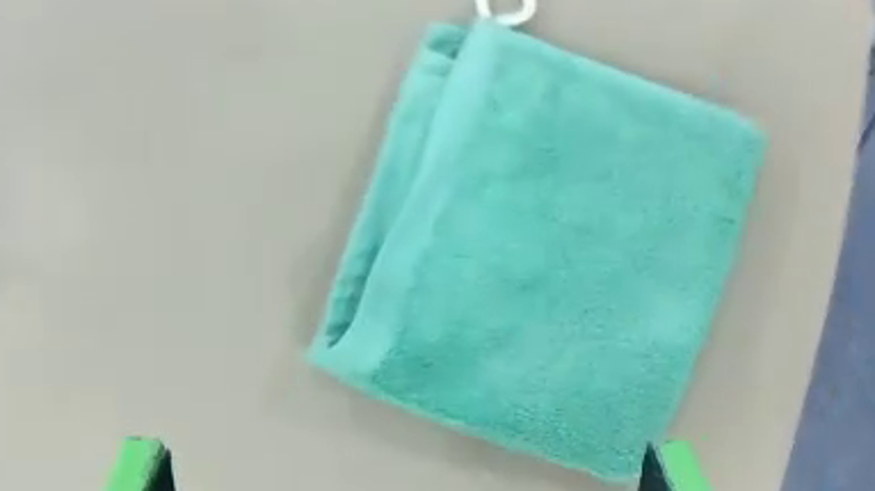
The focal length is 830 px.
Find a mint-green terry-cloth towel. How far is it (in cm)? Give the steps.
Pixel: (538, 259)
Endpoints: (471, 432), (608, 67)
Apparent size = sqrt((608 - 471)**2 + (432 - 67)**2) = 390 px
Physical size ~ 18.2 cm
Distance = focal length * physical size / apparent size = 830 * 18.2 / 390 = 38.7 cm
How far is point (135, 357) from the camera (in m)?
0.395
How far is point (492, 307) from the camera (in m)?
0.369
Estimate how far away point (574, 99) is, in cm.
37.5
